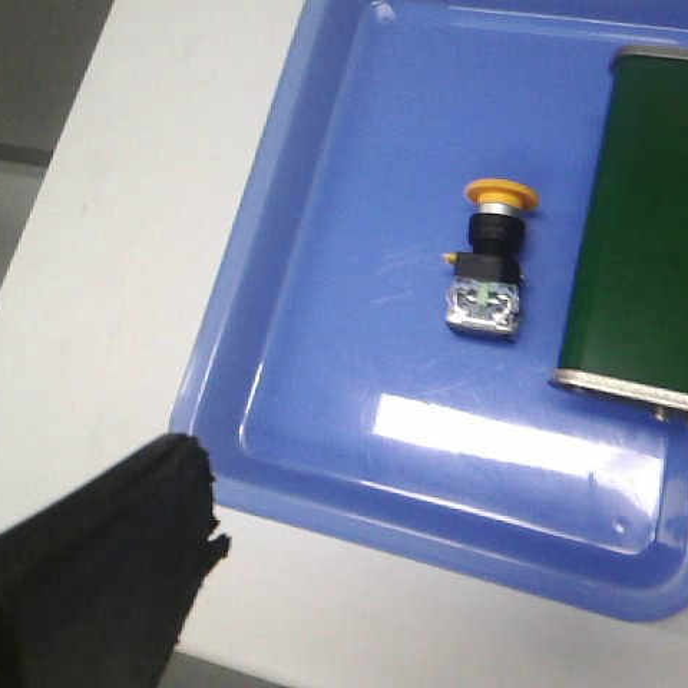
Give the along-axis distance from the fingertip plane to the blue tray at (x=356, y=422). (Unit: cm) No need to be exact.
22 centimeters.
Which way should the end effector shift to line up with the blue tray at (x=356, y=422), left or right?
Pretty sure it's left.
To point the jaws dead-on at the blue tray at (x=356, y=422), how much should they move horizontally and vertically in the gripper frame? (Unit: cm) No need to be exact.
Shift 4 centimeters to the left and 11 centimeters down.
